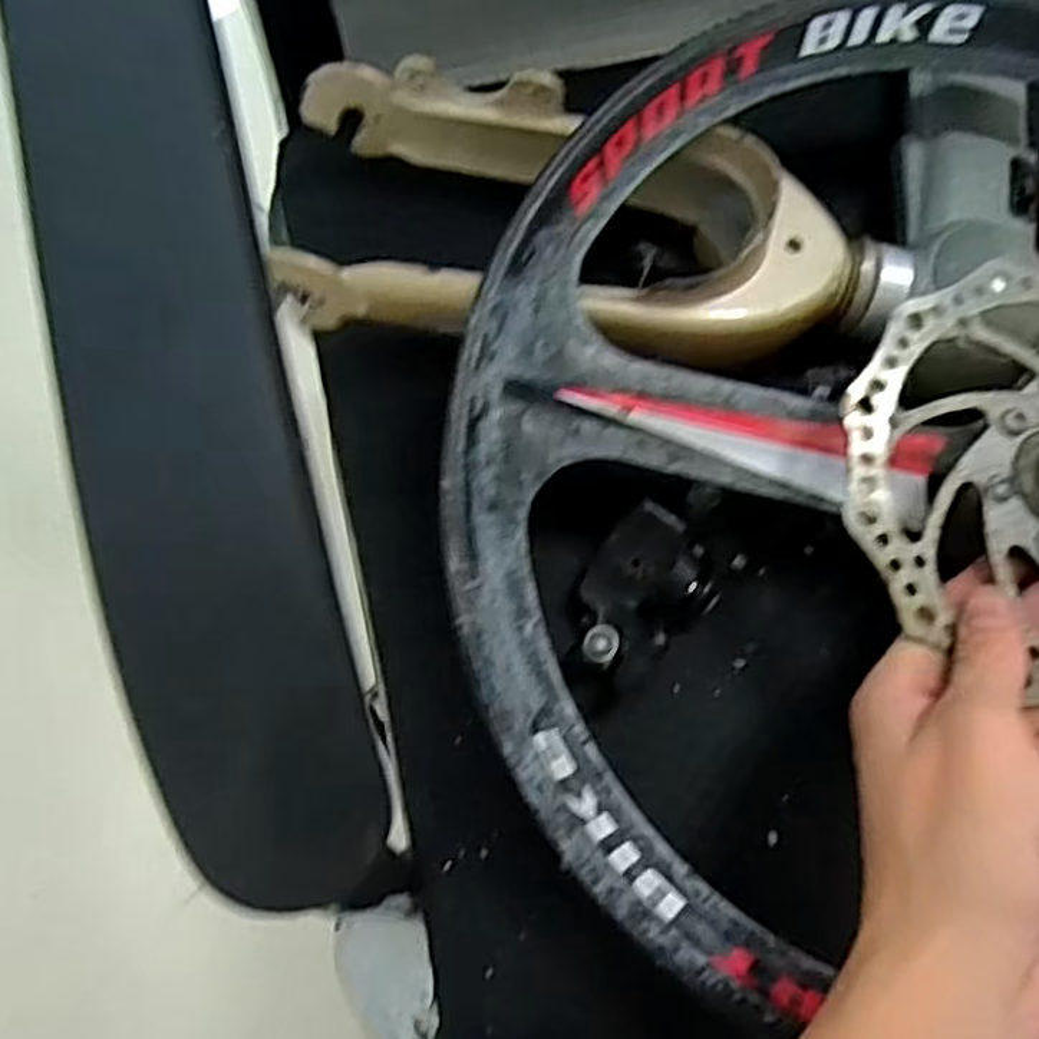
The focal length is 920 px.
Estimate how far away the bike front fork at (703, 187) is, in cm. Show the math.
Endpoints: (272, 245), (895, 307)
True span ≈ 25.8 cm
Span in pixels = √((895 − 272)² + (307 − 245)²) = 626 px
Depth = focal length × true span / span in pixels = 920 × 25.8 / 626 = 37.9 cm
